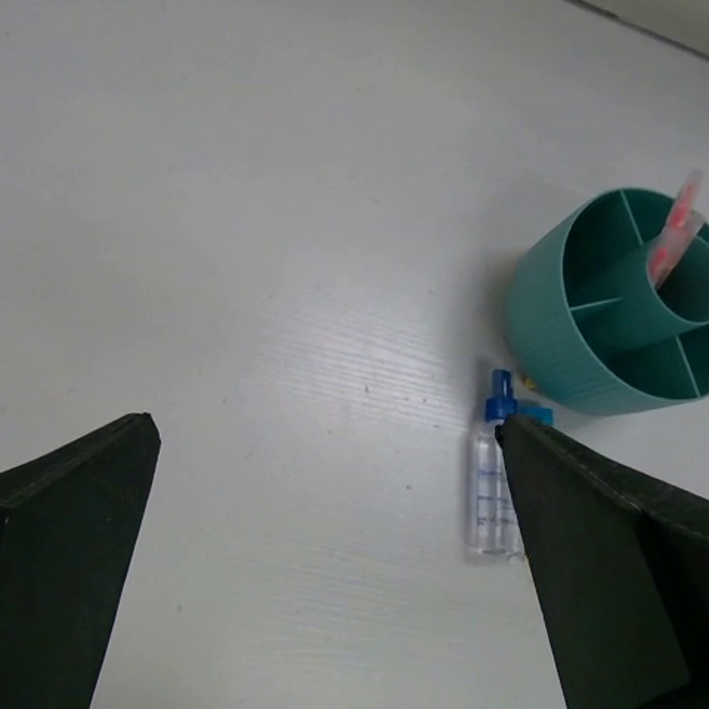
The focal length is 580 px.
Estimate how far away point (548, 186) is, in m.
0.486
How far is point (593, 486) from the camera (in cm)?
9.5
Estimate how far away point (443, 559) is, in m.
0.390
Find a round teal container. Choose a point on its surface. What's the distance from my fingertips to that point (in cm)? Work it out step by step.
Where the fingertips would meet: pixel (328, 425), depth ≈ 14.9 cm
Round teal container: pixel (607, 346), depth ≈ 40.1 cm
Ahead = object depth - fingertip depth = 40.1 - 14.9 = 25.2 cm
Right of the fingertips ≈ 18.4 cm
Down from the fingertips ≈ -2.8 cm
Distance = sqrt(ahead^2 + right^2 + down^2) = sqrt(25.2^2 + 18.4^2 + (-2.8)^2) = 31.3 cm
